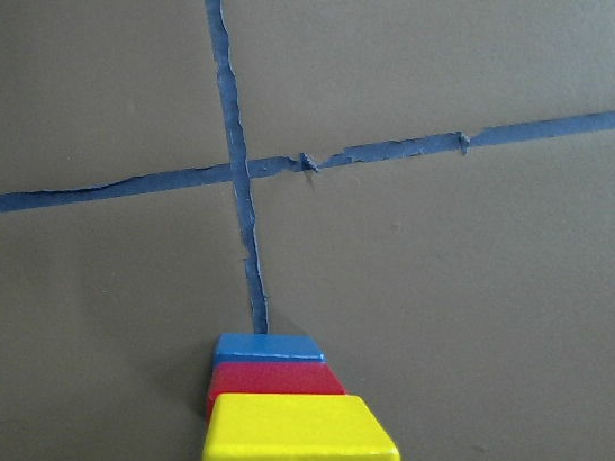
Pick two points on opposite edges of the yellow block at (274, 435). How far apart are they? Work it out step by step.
Physical span: about 5.1 cm
Edges: (207, 435), (387, 435)
Span in the image = 387 - 207 = 180 px
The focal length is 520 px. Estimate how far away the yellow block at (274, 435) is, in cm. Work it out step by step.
Depth = focal length * physical span / span in the image = 520 * 5.1 / 180 = 14.7 cm
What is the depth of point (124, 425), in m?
0.273
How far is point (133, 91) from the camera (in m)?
0.287
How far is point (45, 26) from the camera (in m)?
0.289
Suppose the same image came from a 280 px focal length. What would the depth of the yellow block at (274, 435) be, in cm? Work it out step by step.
Depth = focal length * physical span / span in the image = 280 * 5.1 / 180 = 7.9 cm
